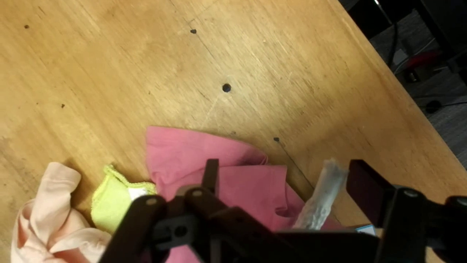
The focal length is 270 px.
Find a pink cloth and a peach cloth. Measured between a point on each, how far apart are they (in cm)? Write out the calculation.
Pink cloth: pixel (255, 190), depth ~ 26.5 cm
Peach cloth: pixel (56, 238), depth ~ 26.7 cm
Gap in the image plane ~ 20.5 cm
Depth gap = 26.7 - 26.5 = 0.2 cm
Total distance = sqrt(gap in the image plane**2 + depth gap**2) = sqrt(20.5**2 + 0.2**2) = 20.5 cm
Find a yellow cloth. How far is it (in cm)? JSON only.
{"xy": [114, 195], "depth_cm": 28.9}
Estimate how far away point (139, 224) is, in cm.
9.6
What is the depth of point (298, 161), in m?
0.292
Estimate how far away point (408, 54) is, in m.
1.123
